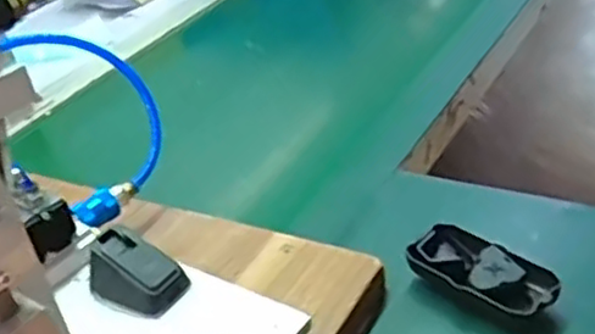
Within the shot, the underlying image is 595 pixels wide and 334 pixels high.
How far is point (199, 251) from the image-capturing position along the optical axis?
61.8 centimetres

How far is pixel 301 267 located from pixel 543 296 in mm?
173

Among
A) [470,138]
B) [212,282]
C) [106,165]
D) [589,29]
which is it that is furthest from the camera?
[470,138]

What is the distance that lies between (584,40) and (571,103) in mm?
114

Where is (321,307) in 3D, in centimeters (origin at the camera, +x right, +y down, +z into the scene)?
(1.7, 9.9, 53.8)

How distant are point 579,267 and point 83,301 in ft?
1.19

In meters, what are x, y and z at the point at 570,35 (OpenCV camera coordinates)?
(0.415, -0.200, 1.155)

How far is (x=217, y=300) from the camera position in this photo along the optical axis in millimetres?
524

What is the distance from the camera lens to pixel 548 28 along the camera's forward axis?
1176mm

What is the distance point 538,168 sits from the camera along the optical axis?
1.35m

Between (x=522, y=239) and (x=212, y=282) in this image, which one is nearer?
(x=212, y=282)

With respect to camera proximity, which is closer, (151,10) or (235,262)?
(235,262)

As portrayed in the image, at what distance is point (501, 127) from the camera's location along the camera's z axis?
53.22 inches

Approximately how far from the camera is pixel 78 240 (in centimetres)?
57.2

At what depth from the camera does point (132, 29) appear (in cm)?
109.7

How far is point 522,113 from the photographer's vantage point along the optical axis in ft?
4.28

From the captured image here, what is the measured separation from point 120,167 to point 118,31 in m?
0.27

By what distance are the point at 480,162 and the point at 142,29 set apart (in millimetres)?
689

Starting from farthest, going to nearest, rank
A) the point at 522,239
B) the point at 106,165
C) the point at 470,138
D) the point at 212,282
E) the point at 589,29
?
the point at 470,138 > the point at 589,29 > the point at 106,165 > the point at 522,239 > the point at 212,282

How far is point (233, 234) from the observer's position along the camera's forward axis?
617 mm

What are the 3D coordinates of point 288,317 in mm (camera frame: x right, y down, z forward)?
(-6, 98, 497)

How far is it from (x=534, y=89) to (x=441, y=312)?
0.80 metres

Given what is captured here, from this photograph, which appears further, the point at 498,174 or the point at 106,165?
the point at 498,174
